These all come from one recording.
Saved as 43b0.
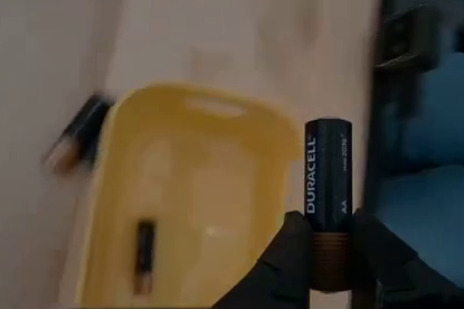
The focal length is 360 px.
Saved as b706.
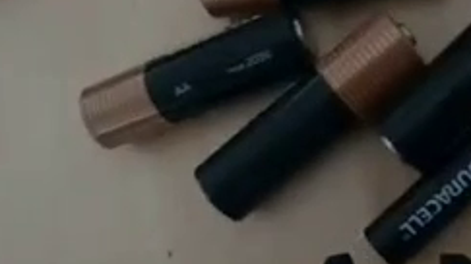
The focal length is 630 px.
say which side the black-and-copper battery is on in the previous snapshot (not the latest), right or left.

right

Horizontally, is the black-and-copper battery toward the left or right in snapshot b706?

right

